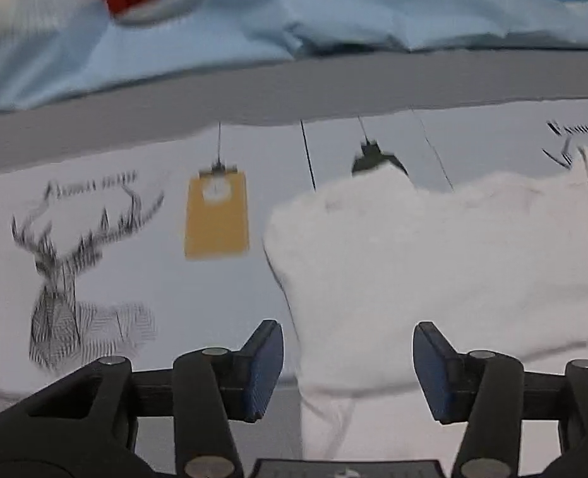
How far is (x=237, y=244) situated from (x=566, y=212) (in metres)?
0.32

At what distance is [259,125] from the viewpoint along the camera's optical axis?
550mm

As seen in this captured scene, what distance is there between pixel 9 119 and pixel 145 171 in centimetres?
33.6

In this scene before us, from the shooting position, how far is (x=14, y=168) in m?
0.54

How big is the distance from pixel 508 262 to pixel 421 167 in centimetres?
14.7

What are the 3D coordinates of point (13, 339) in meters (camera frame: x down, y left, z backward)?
(0.091, 0.255, -0.365)

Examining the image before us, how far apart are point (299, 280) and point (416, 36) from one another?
0.46m

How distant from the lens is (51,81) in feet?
2.14

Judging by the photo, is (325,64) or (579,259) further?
(325,64)

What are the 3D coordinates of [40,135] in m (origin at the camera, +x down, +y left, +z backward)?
(-0.140, 0.362, -0.587)

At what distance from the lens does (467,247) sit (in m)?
0.40

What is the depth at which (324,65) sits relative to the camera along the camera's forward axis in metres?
0.64

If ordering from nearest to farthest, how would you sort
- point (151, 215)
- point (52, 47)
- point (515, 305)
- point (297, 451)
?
point (297, 451) → point (515, 305) → point (151, 215) → point (52, 47)

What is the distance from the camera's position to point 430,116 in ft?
1.76

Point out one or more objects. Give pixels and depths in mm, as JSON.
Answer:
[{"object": "white shirt", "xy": [522, 275], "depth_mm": 369}, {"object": "printed yellow tag", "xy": [215, 212], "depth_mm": 452}, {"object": "printed deer", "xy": [72, 263], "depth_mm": 422}, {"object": "grey cover", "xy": [338, 92], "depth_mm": 590}, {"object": "light blue sheet", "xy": [300, 17], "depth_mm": 636}]

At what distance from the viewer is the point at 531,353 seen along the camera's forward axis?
311 mm

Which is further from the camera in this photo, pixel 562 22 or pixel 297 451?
pixel 562 22

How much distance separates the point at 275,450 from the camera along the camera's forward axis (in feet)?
0.97
